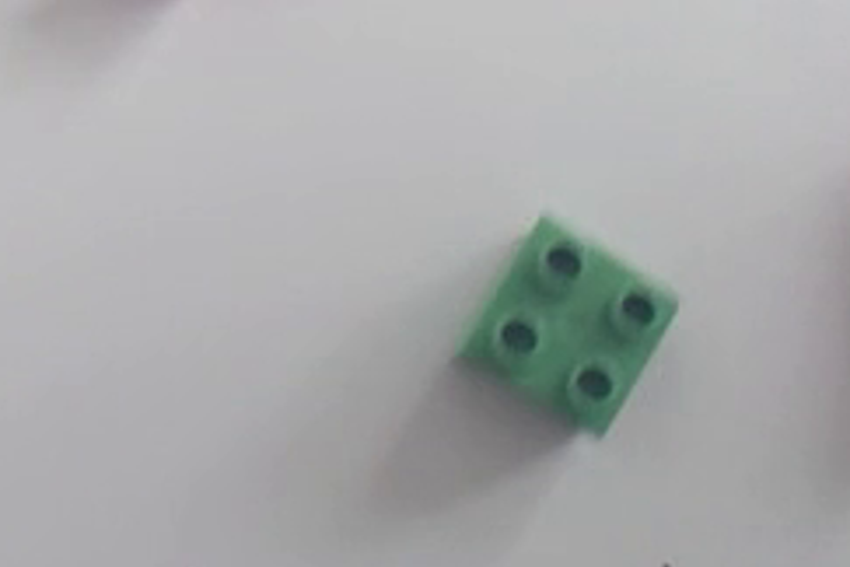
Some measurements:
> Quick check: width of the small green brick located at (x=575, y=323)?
Approximately 31 millimetres.
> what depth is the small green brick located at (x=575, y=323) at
Maybe 143 millimetres.
